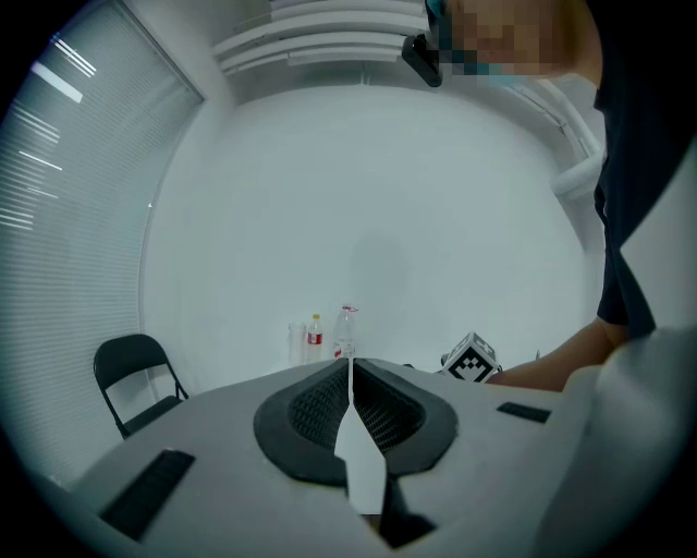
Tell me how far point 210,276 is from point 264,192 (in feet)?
1.84

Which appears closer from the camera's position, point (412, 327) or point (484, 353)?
point (484, 353)

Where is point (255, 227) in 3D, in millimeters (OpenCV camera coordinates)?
(-494, -270, 775)

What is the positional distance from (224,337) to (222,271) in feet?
1.18

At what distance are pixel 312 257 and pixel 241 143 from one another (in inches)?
41.48

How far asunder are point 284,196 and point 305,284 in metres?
0.48

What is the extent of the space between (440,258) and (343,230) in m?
0.47

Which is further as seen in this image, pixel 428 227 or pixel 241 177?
pixel 241 177

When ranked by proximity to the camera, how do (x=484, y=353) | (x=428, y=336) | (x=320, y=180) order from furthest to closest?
1. (x=320, y=180)
2. (x=428, y=336)
3. (x=484, y=353)

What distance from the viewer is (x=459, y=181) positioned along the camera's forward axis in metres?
0.73

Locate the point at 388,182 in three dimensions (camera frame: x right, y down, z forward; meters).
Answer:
(0.197, -0.487, 0.752)

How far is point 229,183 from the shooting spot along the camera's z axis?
812mm

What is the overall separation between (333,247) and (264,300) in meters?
0.42

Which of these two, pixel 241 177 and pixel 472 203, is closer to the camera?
pixel 472 203

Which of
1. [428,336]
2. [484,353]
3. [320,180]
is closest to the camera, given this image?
[484,353]

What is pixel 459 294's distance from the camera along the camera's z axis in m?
0.69

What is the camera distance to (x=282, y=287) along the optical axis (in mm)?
742

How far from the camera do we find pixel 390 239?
2.392ft

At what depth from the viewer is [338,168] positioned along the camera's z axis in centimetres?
77.5

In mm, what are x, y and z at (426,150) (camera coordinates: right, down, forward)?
(444, -737, 756)

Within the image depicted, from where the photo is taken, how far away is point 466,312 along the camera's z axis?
26.86 inches

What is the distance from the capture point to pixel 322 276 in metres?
0.73

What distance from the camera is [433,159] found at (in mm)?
748
